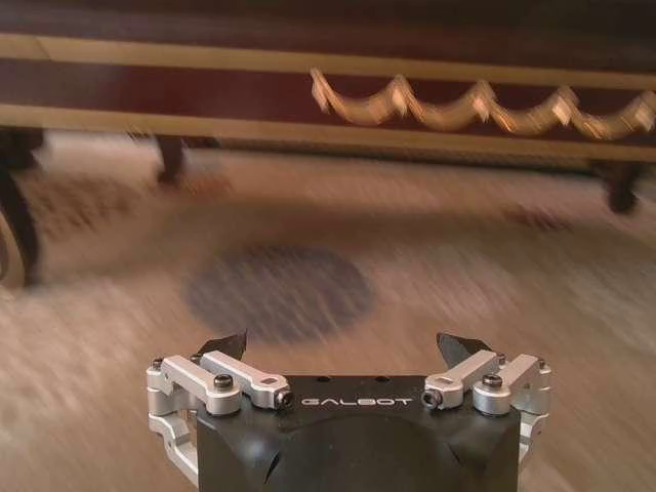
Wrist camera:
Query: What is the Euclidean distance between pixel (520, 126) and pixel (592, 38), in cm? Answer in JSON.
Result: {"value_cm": 14.5}
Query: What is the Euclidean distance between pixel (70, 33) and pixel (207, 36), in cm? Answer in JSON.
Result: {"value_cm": 18.1}
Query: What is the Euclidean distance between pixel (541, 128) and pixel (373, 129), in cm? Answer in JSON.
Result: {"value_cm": 22.4}
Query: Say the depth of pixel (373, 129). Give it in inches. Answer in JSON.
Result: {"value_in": 22.3}
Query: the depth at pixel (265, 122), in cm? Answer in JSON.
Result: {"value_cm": 56.5}
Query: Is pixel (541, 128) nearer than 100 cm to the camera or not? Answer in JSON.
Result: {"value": true}
